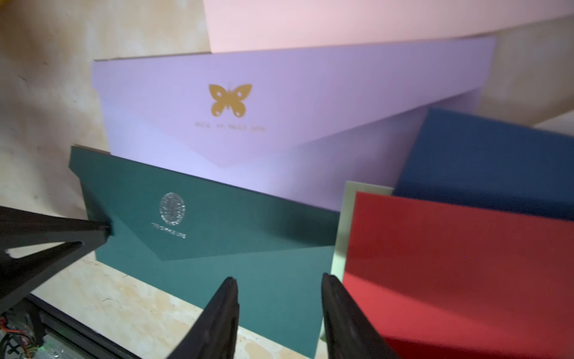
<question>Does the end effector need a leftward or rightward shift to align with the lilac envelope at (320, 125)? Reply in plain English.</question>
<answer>For alignment with the lilac envelope at (320, 125), the direction of travel is right.</answer>
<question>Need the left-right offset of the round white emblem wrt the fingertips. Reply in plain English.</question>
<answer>Measured left/right from the fingertips, the round white emblem sits 8.2 centimetres left.</answer>
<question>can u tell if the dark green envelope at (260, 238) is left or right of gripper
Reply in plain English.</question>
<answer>With respect to the fingers, the dark green envelope at (260, 238) is located on the left.</answer>
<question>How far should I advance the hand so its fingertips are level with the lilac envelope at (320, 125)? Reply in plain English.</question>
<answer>Depth-wise, along the approach, the lilac envelope at (320, 125) lies in front of the fingers by 4.1 centimetres.</answer>
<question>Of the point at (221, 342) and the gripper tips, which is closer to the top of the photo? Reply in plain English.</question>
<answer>The gripper tips are nearer the top of the photo than the point at (221, 342).</answer>
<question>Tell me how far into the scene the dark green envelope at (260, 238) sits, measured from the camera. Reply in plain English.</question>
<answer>Measured from the camera, the dark green envelope at (260, 238) is 13.4 centimetres away.</answer>
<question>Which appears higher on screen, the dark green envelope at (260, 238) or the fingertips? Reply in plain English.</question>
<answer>The dark green envelope at (260, 238) is higher in the image.</answer>
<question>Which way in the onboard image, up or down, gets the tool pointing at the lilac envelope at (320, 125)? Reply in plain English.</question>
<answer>To point straight at the lilac envelope at (320, 125), the robot's hand shifts in its camera picture up.</answer>
